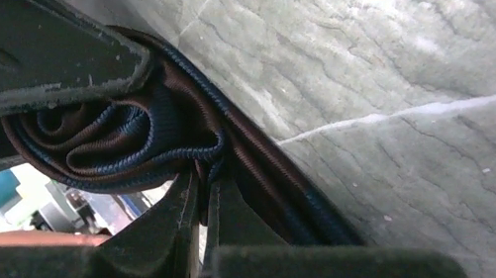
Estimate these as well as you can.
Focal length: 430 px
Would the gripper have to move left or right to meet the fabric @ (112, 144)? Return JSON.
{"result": "left"}

